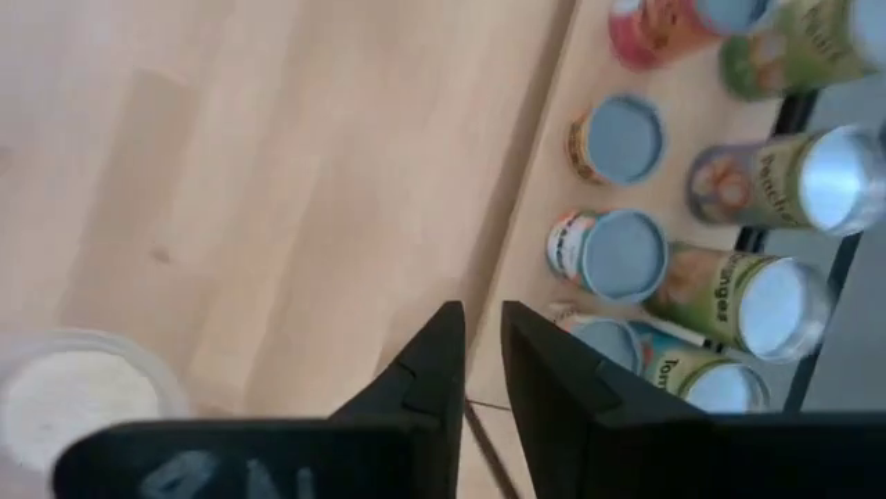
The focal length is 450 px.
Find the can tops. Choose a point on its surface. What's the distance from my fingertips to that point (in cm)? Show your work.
Where the fingertips would meet: pixel (485, 325), depth ≈ 10.9 cm
Can tops: pixel (625, 257), depth ≈ 30.9 cm
Ahead = object depth - fingertip depth = 30.9 - 10.9 = 20.0 cm
Right of the fingertips ≈ 11.6 cm
Down from the fingertips ≈ -1.3 cm
Distance = sqrt(ahead^2 + right^2 + down^2) = sqrt(20.0^2 + 11.6^2 + (-1.3)^2) = 23.2 cm
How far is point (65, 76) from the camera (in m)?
0.314
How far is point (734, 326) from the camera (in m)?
0.283
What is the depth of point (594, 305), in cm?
36.6
